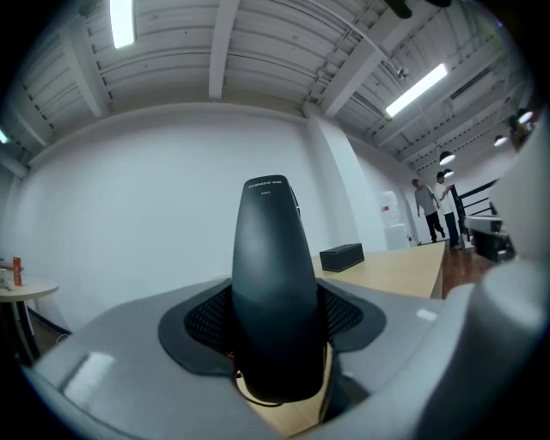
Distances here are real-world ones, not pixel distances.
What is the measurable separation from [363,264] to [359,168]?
1.45 m

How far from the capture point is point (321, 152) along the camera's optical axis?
4.899 ft

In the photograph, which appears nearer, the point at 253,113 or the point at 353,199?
the point at 353,199

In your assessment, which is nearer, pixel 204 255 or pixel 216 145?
pixel 204 255

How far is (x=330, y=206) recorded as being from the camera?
1448 mm

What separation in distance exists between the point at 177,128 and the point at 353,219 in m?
2.09

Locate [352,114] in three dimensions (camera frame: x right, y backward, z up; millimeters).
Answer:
(1451, -1834, 1913)

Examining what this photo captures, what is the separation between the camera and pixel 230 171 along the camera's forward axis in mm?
1141

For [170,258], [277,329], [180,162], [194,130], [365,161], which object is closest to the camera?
[277,329]

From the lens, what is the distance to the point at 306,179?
142.2 cm

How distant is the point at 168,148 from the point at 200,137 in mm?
337

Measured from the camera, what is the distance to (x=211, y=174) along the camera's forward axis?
1073 millimetres

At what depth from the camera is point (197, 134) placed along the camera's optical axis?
3.627ft

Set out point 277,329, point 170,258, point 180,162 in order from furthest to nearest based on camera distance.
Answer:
1. point 180,162
2. point 170,258
3. point 277,329

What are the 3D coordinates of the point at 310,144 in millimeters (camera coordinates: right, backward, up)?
(489, -1615, 992)

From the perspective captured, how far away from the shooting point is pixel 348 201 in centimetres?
123.3

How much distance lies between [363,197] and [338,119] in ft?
5.72

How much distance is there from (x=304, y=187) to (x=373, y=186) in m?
1.56

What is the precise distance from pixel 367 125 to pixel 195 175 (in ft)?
10.70

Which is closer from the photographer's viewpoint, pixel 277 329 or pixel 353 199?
pixel 277 329

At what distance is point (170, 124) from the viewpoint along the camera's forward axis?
102.0 cm

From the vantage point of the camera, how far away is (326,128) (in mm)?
1477

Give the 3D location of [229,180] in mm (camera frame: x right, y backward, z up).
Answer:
(-407, -1117, 327)
